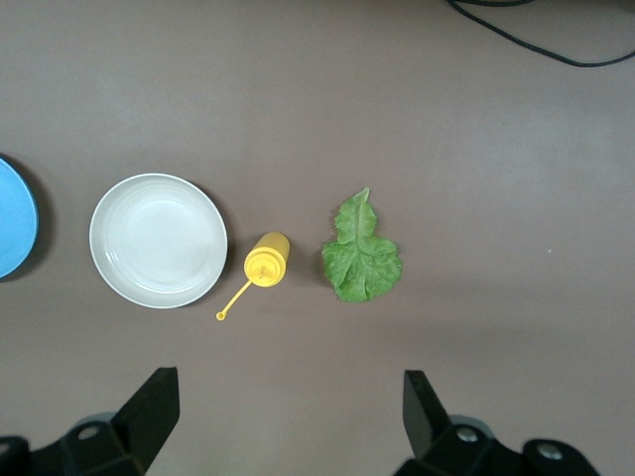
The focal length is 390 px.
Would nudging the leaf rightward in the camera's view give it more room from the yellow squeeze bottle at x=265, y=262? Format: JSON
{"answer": "yes"}
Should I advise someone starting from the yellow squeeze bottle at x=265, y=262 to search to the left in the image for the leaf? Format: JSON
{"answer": "no"}
